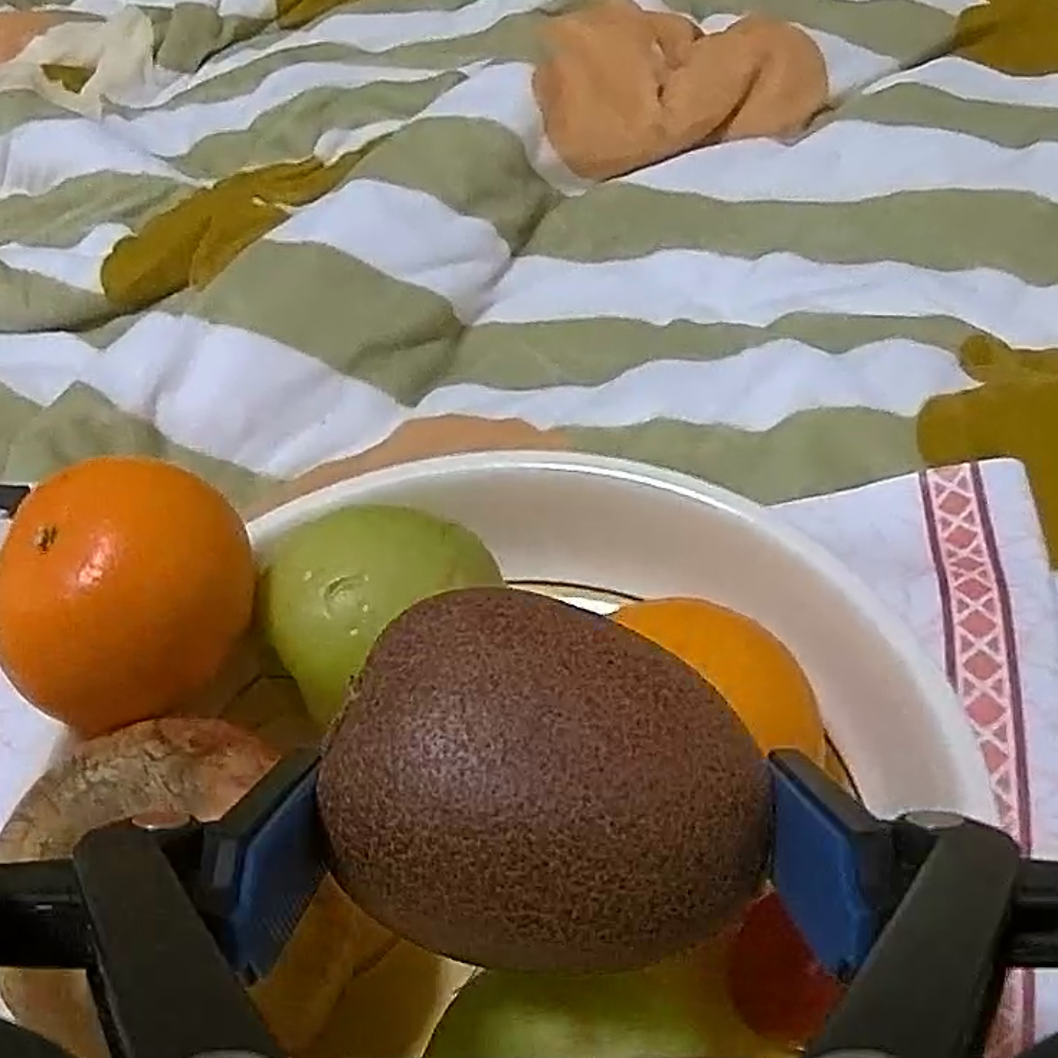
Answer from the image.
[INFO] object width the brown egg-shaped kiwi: 2.1 inches
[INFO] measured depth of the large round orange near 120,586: 7.5 inches
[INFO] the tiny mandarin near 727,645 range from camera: 7.6 inches
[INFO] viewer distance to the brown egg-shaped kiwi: 4.6 inches
